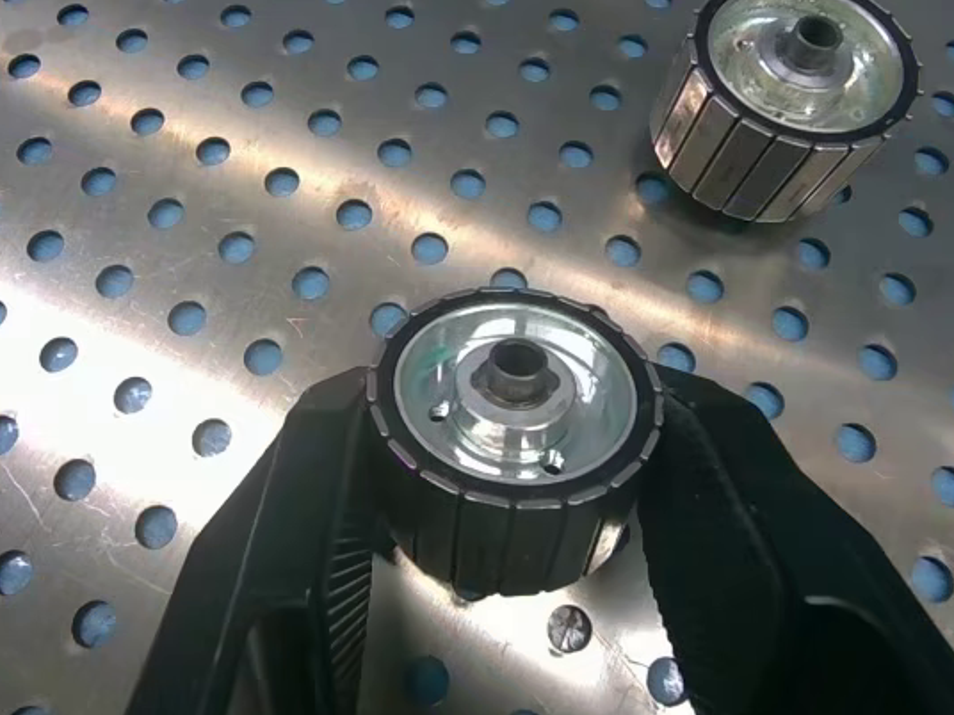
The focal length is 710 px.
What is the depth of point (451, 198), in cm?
13.7
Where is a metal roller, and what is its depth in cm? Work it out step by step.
Location: (794, 73)
Opposite edges: (682, 49), (878, 147)
Apparent size = sqrt((878 - 682)^2 + (147 - 49)^2) = 219 px
Physical size: about 3.4 cm
Distance from the camera = focal length * physical size / apparent size = 710 * 3.4 / 219 = 11.0 cm
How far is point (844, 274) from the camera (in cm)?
12.9
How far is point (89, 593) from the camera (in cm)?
10.4
